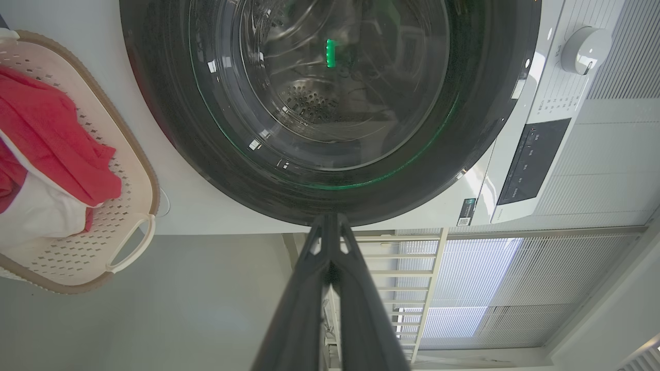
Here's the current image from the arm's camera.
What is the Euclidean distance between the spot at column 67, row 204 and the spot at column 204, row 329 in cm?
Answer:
60.7
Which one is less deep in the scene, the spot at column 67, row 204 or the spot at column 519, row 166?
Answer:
spot at column 67, row 204
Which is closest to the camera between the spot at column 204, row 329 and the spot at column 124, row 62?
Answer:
spot at column 124, row 62
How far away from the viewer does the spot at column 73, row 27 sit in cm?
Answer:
31.5
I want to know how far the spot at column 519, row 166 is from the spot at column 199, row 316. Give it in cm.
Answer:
89.1
